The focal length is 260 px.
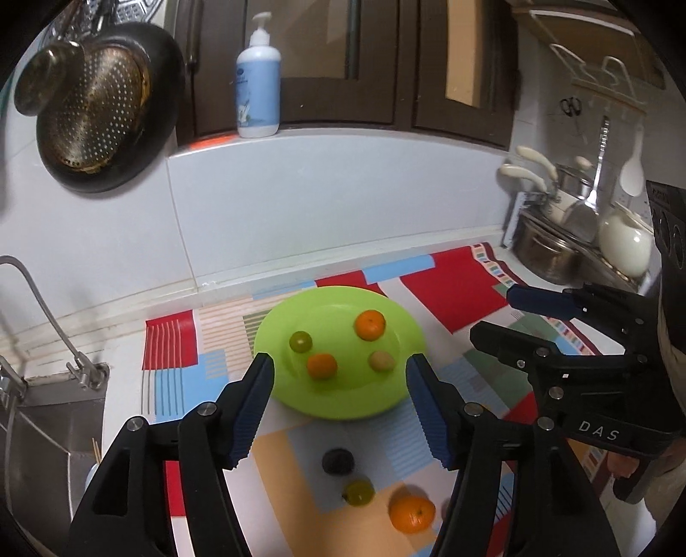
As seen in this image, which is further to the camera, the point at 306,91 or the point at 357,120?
the point at 357,120

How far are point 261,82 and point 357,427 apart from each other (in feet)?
1.37

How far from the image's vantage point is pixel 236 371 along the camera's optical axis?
0.992ft

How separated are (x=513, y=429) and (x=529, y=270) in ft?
2.06

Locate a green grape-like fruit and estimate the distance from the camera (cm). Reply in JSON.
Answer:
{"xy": [300, 342], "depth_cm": 31.6}

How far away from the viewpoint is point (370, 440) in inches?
9.49

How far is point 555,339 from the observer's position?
348mm

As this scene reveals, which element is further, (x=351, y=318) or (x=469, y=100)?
(x=469, y=100)

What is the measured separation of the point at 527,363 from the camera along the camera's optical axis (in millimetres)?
97

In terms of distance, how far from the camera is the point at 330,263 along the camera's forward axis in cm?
42.7

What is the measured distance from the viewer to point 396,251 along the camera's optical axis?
1.541 ft

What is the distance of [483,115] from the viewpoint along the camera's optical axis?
442 mm

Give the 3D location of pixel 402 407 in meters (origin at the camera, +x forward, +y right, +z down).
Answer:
(0.273, 0.071, 0.132)

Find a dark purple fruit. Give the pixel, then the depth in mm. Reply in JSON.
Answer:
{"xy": [338, 461], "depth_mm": 203}

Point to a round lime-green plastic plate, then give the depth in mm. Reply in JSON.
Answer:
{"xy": [339, 401], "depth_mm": 268}

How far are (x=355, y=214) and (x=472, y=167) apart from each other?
0.28 m

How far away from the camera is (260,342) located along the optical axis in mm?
320

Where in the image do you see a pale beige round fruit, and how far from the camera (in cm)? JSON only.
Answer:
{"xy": [382, 361], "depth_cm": 29.6}

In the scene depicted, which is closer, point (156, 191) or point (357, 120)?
point (156, 191)

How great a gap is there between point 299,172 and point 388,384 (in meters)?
0.29

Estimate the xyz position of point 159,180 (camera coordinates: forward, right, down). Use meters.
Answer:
(0.253, -0.227, -0.139)

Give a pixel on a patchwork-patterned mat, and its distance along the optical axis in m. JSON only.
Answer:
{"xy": [455, 291], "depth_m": 0.441}
